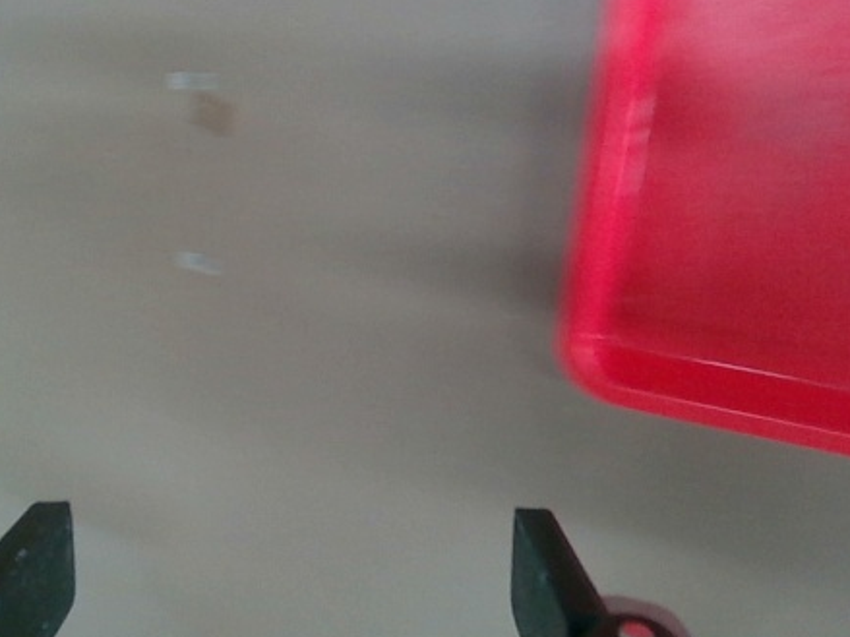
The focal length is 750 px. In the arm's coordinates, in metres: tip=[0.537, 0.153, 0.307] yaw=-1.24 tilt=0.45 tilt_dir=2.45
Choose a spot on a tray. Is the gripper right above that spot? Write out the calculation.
Tray: at (789, 132)
Going straight down, the gripper lands at: (528, 181)
Offset right in the image ~ 0.129 m
Offset up in the image ~ 0.037 m
Image right, in the arm's axes = (cos(yaw), sin(yaw)) = (cos(-1.24), sin(-1.24)) = (0.325, -0.946)
Image up, in the arm's axes = (-sin(yaw), cos(yaw)) = (0.946, 0.325)
Move = offset right * image right + offset up * image up = 0.129 * (0.325, -0.946) + 0.037 * (0.946, 0.325) = (0.077, -0.110) m
Goal = tip + move = (0.537, 0.153) + (0.077, -0.110) = (0.614, 0.043) m
Distance to move = sqrt(0.077**2 + (-0.110)**2) = 0.134 m
Lined up (within 0.02 m)? 0.134 >= 0.02, so no
